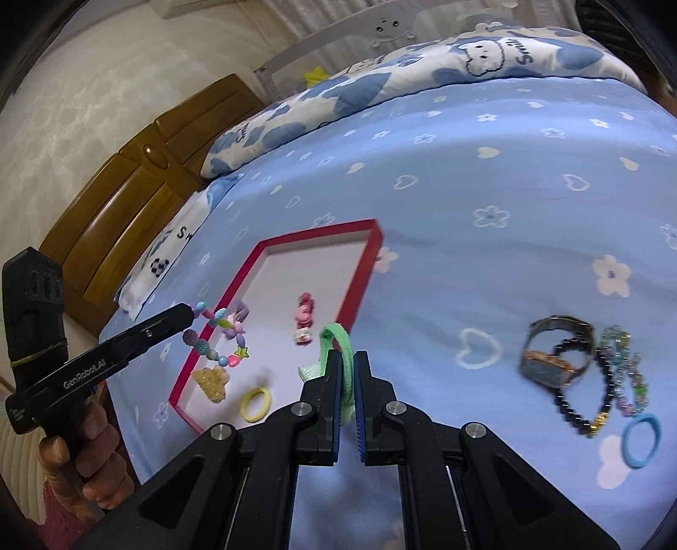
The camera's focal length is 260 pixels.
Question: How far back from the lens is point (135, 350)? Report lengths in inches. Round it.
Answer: It's roughly 5 inches from the lens.

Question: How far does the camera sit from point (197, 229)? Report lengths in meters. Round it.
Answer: 0.83 meters from the camera.

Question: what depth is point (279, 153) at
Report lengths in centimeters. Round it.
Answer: The depth is 86 centimeters.

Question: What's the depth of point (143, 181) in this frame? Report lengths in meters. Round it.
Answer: It's 0.93 meters away.

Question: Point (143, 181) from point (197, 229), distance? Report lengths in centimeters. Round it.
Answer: Roughly 57 centimeters.

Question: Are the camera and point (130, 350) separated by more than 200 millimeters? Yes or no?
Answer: no

